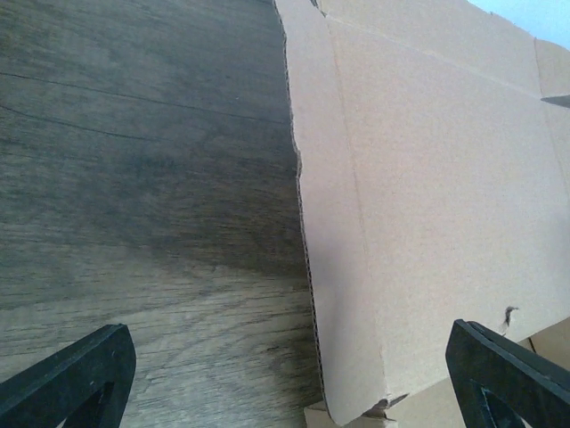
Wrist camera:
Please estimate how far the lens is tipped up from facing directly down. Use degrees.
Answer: around 32 degrees
